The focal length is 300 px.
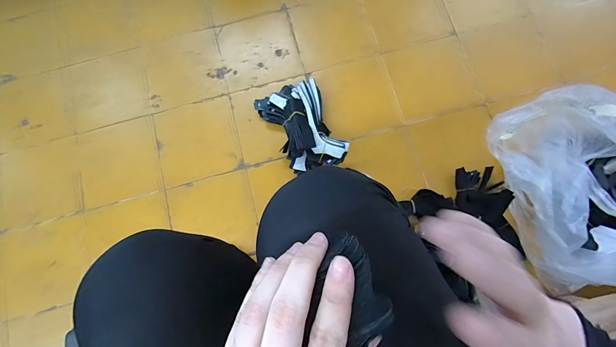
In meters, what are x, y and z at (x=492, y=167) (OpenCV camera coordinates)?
(0.410, -0.014, 0.676)

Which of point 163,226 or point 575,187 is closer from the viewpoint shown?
point 575,187

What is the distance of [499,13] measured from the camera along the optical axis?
2.471 ft

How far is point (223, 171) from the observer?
72.3 cm

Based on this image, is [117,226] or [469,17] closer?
[117,226]

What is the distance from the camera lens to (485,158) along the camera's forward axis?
2.258 ft

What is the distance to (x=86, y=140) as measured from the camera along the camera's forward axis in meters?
0.737

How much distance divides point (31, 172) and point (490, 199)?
3.435 ft

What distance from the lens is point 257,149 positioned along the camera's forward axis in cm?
73.2

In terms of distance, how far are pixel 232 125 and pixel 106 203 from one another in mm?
347

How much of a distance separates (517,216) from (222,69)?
2.524ft

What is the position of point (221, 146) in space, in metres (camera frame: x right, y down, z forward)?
(-0.210, -0.065, 0.736)

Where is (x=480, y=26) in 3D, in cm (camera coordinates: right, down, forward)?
(44.3, -37.8, 77.7)

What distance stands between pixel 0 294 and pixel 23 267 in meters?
0.072

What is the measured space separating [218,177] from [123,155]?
9.42 inches

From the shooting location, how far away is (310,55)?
77.6cm

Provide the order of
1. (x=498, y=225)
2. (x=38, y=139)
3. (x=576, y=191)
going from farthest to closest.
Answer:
(x=38, y=139)
(x=498, y=225)
(x=576, y=191)

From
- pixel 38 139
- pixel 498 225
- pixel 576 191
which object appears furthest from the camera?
pixel 38 139

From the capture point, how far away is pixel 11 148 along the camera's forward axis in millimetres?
748

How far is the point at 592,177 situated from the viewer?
59.3cm

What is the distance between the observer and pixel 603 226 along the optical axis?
64.6cm

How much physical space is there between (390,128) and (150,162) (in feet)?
1.894

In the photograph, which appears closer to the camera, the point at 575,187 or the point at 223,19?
the point at 575,187
